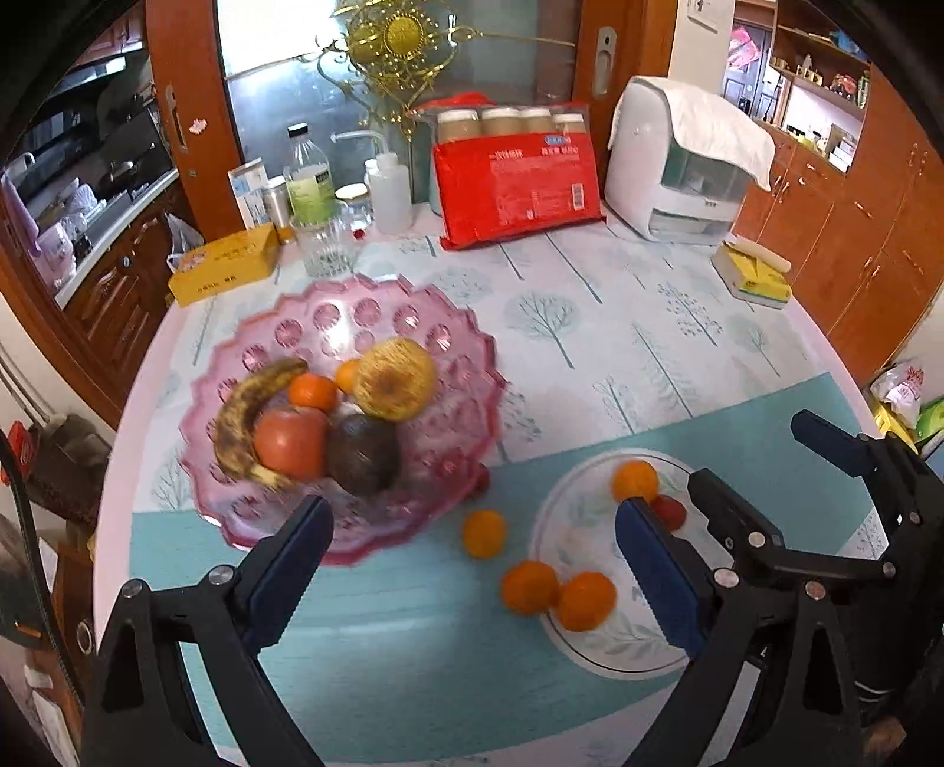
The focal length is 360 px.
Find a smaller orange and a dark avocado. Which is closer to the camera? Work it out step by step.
Smaller orange: pixel (310, 390), depth ≈ 29.7 cm
Dark avocado: pixel (361, 443), depth ≈ 24.7 cm
Compare the depths: 24.7 < 29.7
Closer to the camera: dark avocado
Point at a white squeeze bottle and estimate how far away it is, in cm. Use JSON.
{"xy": [388, 182], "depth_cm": 45.8}
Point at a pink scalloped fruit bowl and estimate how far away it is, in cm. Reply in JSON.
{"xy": [325, 325], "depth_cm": 34.9}
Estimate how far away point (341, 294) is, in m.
0.346
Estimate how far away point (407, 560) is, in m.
0.258
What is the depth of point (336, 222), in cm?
41.4
